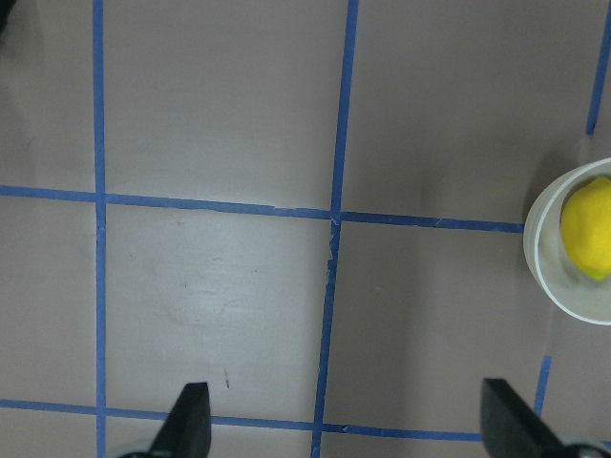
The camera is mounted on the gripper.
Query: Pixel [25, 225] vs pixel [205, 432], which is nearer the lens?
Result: The nearer one is pixel [205, 432].
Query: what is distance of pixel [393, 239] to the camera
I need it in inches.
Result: Looks like 17.9 inches.
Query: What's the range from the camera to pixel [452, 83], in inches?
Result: About 16.8 inches.
